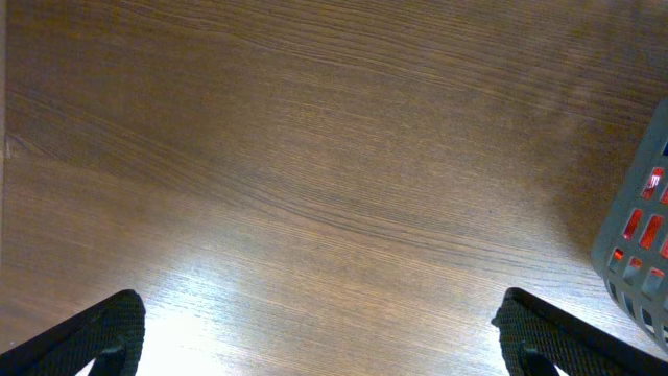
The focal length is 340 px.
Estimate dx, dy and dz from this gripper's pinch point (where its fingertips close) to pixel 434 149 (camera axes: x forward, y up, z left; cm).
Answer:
(24.2, 7.2, -10.0)

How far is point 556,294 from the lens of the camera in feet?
1.125

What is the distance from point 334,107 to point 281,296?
0.220 meters

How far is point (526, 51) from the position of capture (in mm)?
311

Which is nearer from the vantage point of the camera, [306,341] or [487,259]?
[487,259]

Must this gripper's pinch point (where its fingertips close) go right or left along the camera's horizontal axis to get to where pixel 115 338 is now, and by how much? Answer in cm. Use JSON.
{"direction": "left", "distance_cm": 4.5}

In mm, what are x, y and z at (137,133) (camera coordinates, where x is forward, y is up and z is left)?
(382, 63, 224)

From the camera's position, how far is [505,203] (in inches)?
13.23

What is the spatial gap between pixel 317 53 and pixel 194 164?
0.593ft

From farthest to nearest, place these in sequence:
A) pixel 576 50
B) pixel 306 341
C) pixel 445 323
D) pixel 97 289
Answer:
pixel 97 289 → pixel 306 341 → pixel 445 323 → pixel 576 50

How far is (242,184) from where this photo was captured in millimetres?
374

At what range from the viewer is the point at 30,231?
0.427 meters

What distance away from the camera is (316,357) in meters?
0.396

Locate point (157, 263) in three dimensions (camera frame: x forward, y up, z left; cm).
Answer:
(40.7, -9.0, 21.5)

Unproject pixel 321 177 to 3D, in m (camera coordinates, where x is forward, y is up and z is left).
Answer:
(0.359, 0.012, 0.014)

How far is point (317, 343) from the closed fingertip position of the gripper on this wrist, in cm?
33.2

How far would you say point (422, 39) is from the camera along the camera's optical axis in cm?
32.2

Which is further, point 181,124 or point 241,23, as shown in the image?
point 181,124

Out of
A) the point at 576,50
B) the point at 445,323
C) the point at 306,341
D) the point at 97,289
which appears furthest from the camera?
the point at 97,289

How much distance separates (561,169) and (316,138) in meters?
0.241

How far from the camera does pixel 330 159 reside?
13.96 inches

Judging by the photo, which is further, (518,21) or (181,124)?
(181,124)

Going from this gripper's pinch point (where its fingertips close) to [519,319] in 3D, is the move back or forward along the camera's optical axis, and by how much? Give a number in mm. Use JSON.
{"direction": "back", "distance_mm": 22}

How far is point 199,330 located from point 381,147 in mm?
311

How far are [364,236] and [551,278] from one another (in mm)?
194

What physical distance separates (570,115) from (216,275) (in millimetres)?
407

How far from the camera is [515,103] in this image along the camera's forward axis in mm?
320
